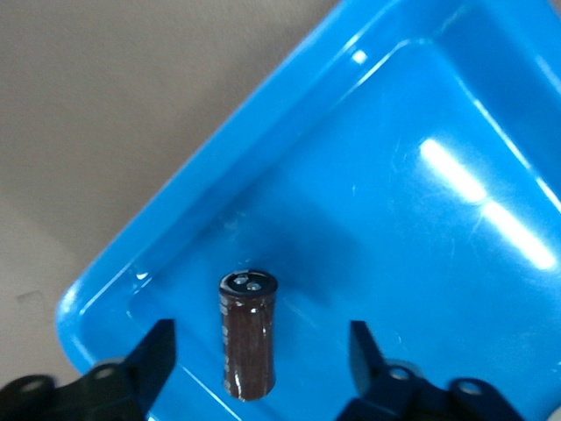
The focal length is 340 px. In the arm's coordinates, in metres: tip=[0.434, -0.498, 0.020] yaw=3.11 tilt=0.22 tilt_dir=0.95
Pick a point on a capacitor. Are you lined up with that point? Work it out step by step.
Capacitor: at (247, 335)
Where the gripper would land: (261, 342)
Gap right in the image ≈ -0.007 m
Gap up in the image ≈ 0.005 m
Image right, in the arm's axes = (cos(yaw), sin(yaw)) = (cos(3.11), sin(3.11)) = (-1.000, 0.032)
Image up, in the arm's axes = (-sin(yaw), cos(yaw)) = (-0.032, -1.000)
Move = gap right × image right + gap up × image up = -0.007 × (-1.000, 0.032) + 0.005 × (-0.032, -1.000) = (0.007, -0.005) m
Goal = tip + move = (0.434, -0.498) + (0.007, -0.005) = (0.441, -0.503) m
Length of the move = √(0.007² + (-0.005)²) = 0.009 m
Lined up (within 0.02 m)? 0.009 < 0.02, so yes
